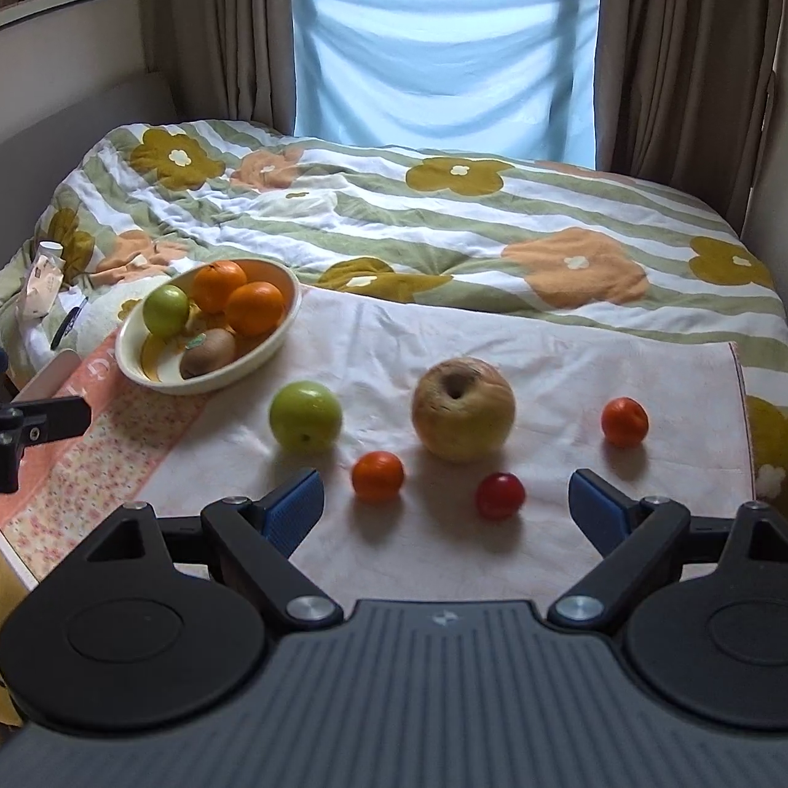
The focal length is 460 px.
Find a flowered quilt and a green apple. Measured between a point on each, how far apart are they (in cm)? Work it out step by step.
Flowered quilt: at (559, 243), depth ≈ 90.5 cm
Green apple: at (306, 412), depth ≈ 30.7 cm
Gap in the image plane ≈ 44.4 cm
Depth gap = 90.5 - 30.7 = 59.8 cm
Total distance = sqrt(gap in the image plane^2 + depth gap^2) = sqrt(44.4^2 + 59.8^2) = 74.5 cm
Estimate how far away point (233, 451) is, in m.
0.329
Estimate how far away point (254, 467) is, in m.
0.320
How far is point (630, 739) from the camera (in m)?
0.033
